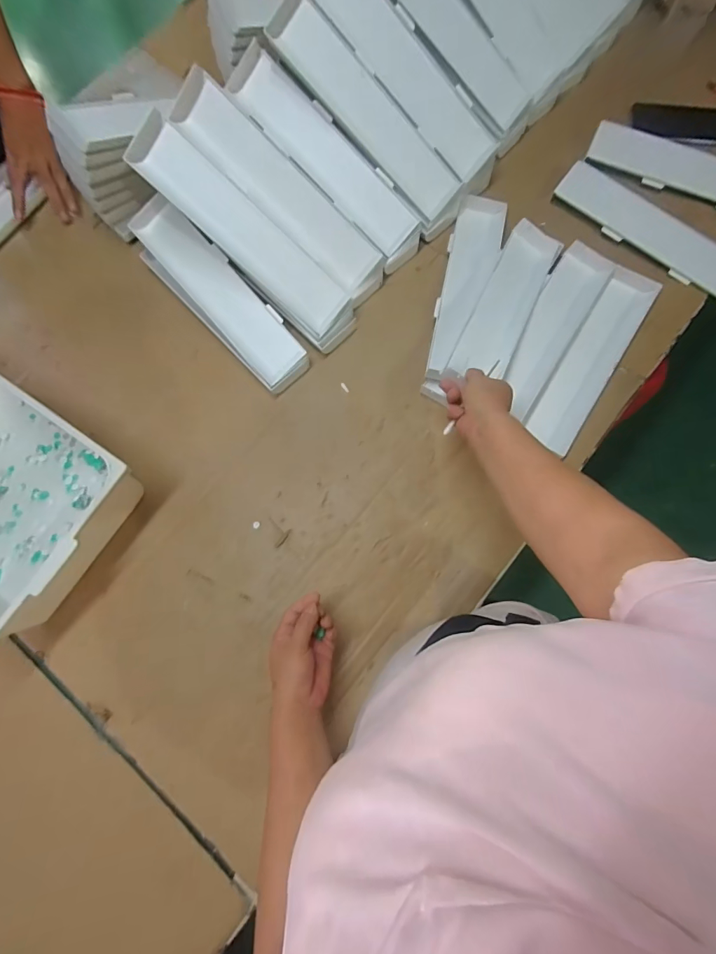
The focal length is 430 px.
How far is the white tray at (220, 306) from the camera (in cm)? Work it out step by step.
Endpoints: (137, 213), (299, 377)
Actual size ~ 35.6 cm
Size in the image = sqrt((299 - 137)**2 + (377 - 213)**2) = 231 px
Distance = focal length * actual size / size in the image = 430 * 35.6 / 231 = 66.3 cm
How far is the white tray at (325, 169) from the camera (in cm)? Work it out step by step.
Endpoints: (239, 61), (411, 256)
Actual size ~ 39.5 cm
Size in the image = sqrt((411 - 239)**2 + (256 - 61)**2) = 260 px
Distance = focal length * actual size / size in the image = 430 * 39.5 / 260 = 65.3 cm
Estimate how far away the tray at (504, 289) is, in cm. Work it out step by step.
Endpoints: (525, 219), (449, 376)
Actual size ~ 25.8 cm
Size in the image = sqrt((525 - 449)**2 + (376 - 219)**2) = 174 px
Distance = focal length * actual size / size in the image = 430 * 25.8 / 174 = 63.8 cm
